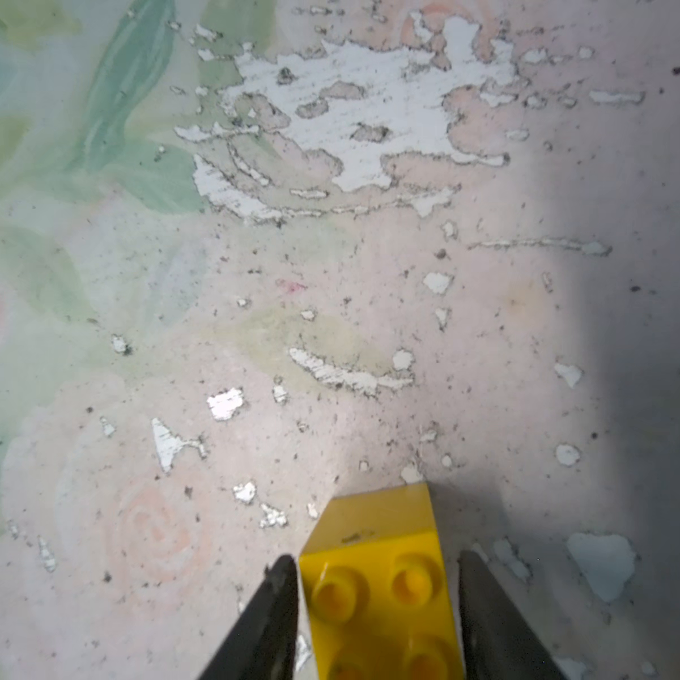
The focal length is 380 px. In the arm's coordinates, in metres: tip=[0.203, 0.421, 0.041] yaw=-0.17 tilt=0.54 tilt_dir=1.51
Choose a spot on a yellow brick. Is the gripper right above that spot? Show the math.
Yellow brick: at (378, 582)
Spot straight below the gripper: (370, 571)
Error right in the picture ≈ 0.002 m
Error up in the picture ≈ 0.004 m
Picture right, in the arm's axes = (cos(yaw), sin(yaw)) = (cos(-0.17), sin(-0.17)) = (0.986, -0.169)
Picture up, in the arm's axes = (-sin(yaw), cos(yaw)) = (0.169, 0.986)
Move = error right × picture right + error up × picture up = 0.002 × (0.986, -0.169) + 0.004 × (0.169, 0.986) = (0.003, 0.004) m
Goal = tip + move = (0.203, 0.421) + (0.003, 0.004) = (0.206, 0.425) m
Length of the move = √(0.003² + 0.004²) = 0.005 m
Lined up (within 0.02 m)? 0.005 < 0.02, so yes
